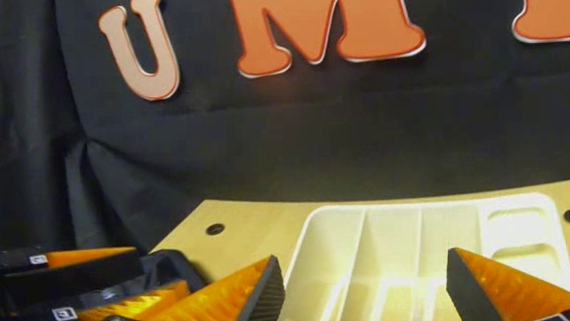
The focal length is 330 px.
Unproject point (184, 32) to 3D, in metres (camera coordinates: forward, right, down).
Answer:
(0.616, -0.227, -0.297)

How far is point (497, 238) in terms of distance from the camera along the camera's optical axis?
0.306 meters

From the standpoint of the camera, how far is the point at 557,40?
335 millimetres

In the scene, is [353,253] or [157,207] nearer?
[353,253]

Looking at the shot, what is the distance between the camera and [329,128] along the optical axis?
2.068ft

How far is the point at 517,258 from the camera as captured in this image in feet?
0.925

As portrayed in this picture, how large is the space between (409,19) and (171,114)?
0.610 meters

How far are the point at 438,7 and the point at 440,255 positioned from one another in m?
0.433

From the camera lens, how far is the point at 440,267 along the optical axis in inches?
17.19

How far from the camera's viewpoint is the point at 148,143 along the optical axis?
2.953 feet

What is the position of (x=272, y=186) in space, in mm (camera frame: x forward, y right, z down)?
(803, -31, 73)

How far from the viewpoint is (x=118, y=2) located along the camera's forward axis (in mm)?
639

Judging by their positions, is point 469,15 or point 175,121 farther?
point 175,121

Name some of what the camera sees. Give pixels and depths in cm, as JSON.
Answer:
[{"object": "cutlery tray", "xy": [407, 257], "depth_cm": 45.4}]

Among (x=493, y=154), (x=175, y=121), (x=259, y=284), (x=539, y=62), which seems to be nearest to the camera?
(x=259, y=284)

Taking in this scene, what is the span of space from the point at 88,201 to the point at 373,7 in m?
1.069

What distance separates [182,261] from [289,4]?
0.574m

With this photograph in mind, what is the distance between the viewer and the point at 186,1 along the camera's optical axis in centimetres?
56.7
